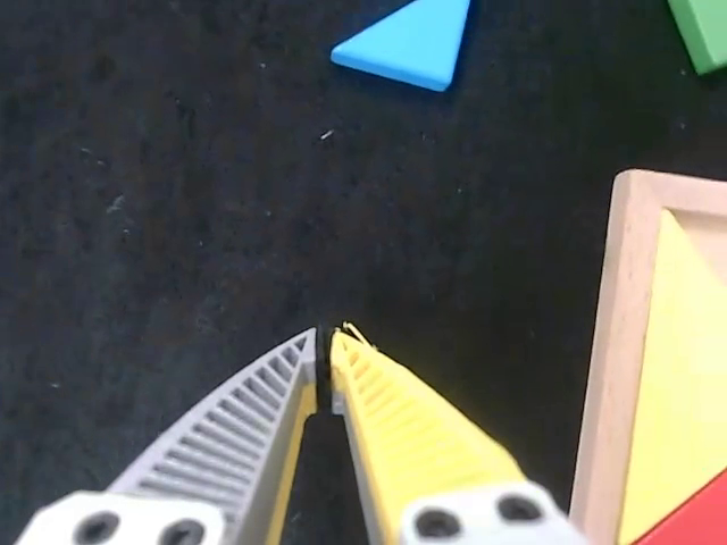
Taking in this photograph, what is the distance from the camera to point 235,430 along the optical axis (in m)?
0.094

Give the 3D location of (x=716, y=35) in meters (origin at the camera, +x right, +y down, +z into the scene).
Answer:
(0.104, -0.066, 0.147)

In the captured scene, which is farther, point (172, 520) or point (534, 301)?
point (534, 301)

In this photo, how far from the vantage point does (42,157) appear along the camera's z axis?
14.1 cm

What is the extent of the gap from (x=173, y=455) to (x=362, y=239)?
0.255ft

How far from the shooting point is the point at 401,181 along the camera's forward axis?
0.146m

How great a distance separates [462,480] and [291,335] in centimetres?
7.3

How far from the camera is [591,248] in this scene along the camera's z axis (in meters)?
0.149

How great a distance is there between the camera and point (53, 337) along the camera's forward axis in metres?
0.140

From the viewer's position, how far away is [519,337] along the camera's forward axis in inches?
5.79

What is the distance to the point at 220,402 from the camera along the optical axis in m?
0.100

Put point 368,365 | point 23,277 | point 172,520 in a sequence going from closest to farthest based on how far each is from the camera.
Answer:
point 172,520, point 368,365, point 23,277

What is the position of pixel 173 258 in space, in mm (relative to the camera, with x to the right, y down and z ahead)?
(-49, -2, 142)

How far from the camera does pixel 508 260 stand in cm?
14.7

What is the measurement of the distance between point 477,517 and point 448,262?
0.084 metres

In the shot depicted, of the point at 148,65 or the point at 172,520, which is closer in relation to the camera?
the point at 172,520

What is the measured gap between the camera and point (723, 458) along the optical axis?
0.144 m

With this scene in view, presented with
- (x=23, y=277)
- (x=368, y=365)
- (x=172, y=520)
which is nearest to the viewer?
(x=172, y=520)

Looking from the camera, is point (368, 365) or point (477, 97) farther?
point (477, 97)

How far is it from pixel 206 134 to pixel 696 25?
5.63 inches

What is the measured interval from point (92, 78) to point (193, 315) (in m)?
0.070

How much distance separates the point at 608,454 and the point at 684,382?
0.096 ft

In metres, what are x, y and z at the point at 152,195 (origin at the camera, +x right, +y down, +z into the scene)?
(-0.054, -0.019, 0.142)
